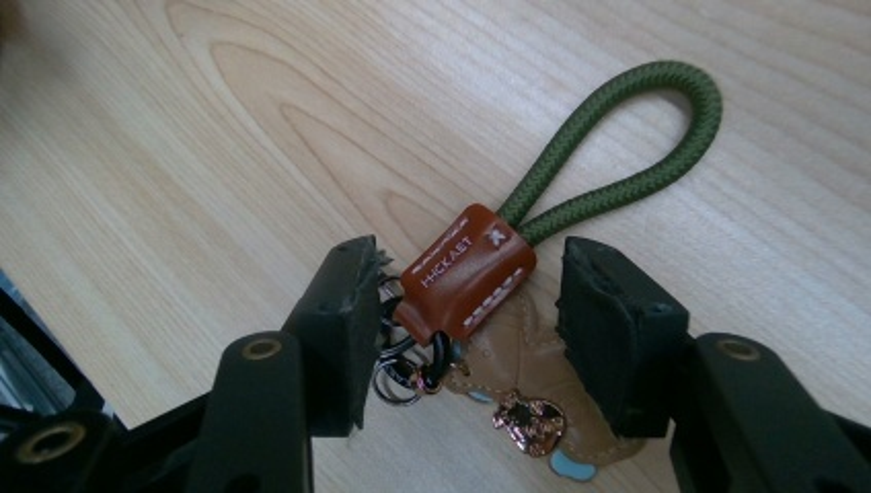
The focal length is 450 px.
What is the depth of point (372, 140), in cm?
14.2
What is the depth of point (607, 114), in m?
0.125
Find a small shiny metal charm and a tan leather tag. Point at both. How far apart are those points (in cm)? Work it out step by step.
Small shiny metal charm: at (531, 418), depth ~ 12.0 cm
Tan leather tag: at (469, 270), depth ~ 11.9 cm
Difference across the image ~ 4.3 cm
Depth difference = 12.0 - 11.9 = 0.1 cm
Distance = sqrt(difference across the image**2 + depth difference**2) = sqrt(4.3**2 + 0.1**2) = 4.3 cm
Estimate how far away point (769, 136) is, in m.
0.115
